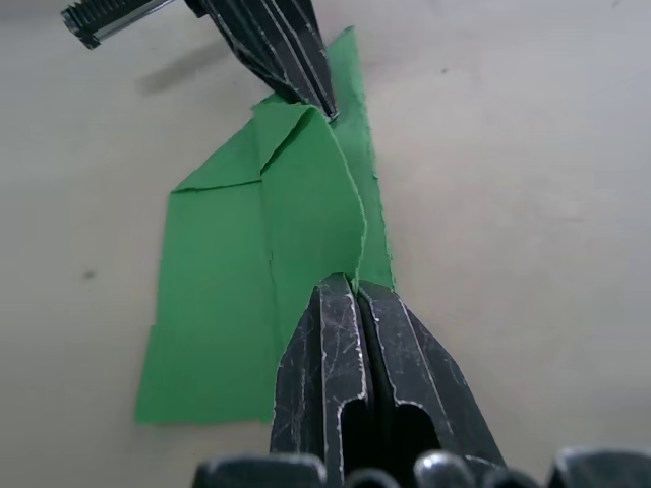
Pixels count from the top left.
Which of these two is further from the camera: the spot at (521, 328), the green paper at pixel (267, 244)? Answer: the green paper at pixel (267, 244)
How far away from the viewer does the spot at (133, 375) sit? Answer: around 110 mm
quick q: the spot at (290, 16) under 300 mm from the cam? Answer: yes
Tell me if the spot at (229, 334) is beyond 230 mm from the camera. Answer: no
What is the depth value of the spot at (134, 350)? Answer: around 114 mm
